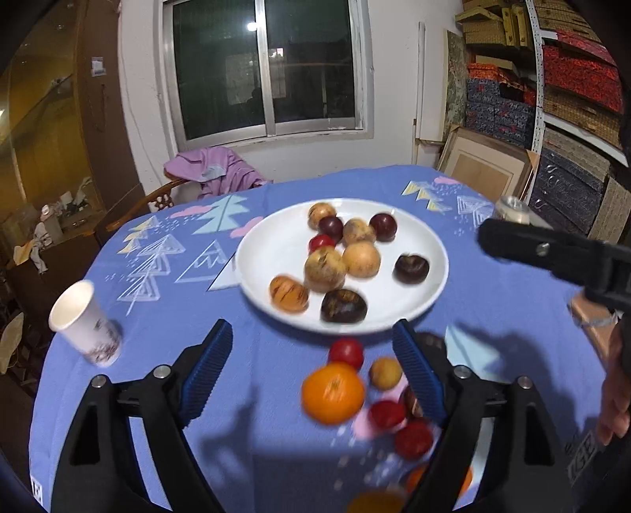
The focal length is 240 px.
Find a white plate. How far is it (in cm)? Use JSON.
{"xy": [275, 246], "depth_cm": 33.3}
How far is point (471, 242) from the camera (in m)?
0.336
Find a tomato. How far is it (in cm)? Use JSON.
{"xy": [345, 349], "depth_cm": 18.5}
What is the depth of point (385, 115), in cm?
119.6
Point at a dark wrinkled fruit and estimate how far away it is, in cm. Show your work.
Pixel: (342, 307)
Edges: (321, 306), (366, 306)
Span in pixels = 366 − 321 = 45 px
True span ≈ 4.3 cm
Distance = focal length × true span / span in pixels = 240 × 4.3 / 45 = 22.9 cm
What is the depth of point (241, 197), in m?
0.492
